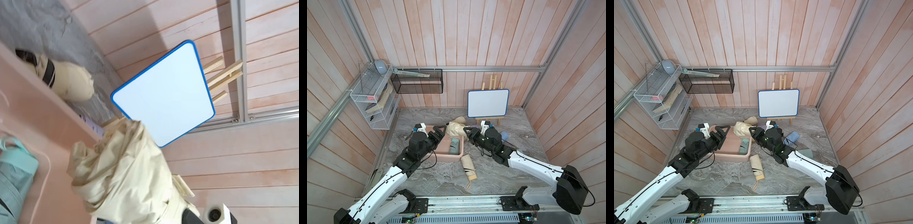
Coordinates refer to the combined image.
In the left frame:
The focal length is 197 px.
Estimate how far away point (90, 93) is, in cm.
41.2
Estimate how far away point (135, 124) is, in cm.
17.3
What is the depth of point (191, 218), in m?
0.196
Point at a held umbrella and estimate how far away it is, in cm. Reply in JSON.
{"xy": [129, 182], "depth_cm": 15.6}
